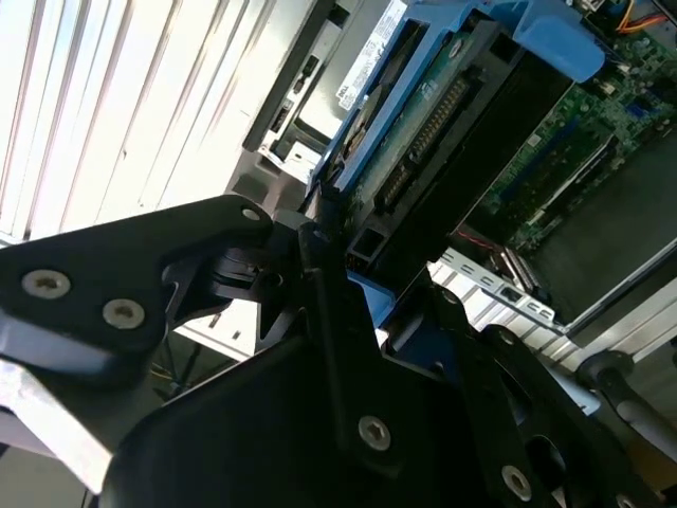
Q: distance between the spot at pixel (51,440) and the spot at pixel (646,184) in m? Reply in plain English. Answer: The spot at pixel (51,440) and the spot at pixel (646,184) sit about 0.499 meters from each other.
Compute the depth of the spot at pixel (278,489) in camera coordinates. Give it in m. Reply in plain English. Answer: The camera is separated from the spot at pixel (278,489) by 0.059 meters.
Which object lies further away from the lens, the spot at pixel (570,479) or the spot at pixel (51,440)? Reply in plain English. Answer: When the spot at pixel (570,479) and the spot at pixel (51,440) are compared by camera distance, the farther is the spot at pixel (570,479).
